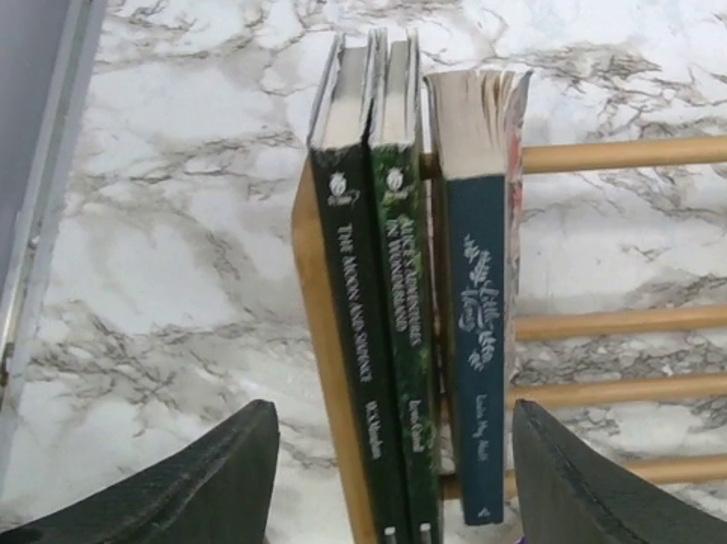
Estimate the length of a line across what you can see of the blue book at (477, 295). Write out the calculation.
Real size ≈ 22.5 cm
Edge pixels: (477, 70), (477, 523)
Size in pixels = 523 − 70 = 453 px
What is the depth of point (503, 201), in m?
0.232
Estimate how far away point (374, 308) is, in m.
0.229
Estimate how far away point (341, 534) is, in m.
0.453
